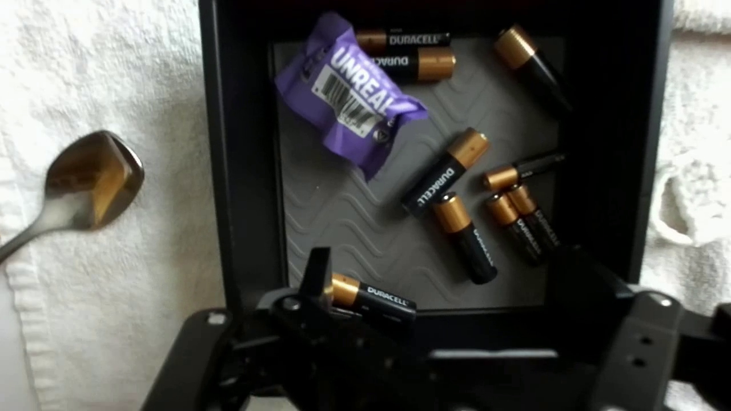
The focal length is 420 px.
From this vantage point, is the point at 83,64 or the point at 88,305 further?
the point at 88,305

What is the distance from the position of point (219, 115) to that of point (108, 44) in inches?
3.44

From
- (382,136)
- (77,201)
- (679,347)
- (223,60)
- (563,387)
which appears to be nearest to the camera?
(563,387)

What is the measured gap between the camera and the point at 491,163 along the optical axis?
0.681 feet

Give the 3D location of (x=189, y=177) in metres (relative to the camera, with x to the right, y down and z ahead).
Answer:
(-0.089, -0.015, 0.210)

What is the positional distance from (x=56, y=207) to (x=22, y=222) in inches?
1.11

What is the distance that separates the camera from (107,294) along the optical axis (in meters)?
0.224

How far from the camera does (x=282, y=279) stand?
219 millimetres

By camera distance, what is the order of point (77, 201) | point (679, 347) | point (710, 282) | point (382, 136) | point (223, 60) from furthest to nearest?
point (710, 282)
point (77, 201)
point (382, 136)
point (223, 60)
point (679, 347)

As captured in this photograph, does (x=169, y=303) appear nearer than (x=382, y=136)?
No

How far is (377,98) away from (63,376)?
0.234 m

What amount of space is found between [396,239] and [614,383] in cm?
14.4

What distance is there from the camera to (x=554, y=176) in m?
0.208

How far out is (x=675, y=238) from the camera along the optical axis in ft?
0.683

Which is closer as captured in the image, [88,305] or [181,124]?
[181,124]

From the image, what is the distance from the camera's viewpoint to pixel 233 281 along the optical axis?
0.557 ft

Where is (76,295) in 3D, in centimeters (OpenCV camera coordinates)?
(-15.5, 4.7, 22.4)

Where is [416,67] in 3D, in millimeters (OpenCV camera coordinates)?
(22, -62, 186)

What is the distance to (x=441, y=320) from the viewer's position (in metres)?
0.220

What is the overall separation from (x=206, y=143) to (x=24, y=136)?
88mm

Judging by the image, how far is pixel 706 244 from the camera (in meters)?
0.216

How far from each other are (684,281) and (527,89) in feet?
0.448

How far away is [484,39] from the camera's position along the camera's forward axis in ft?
0.639
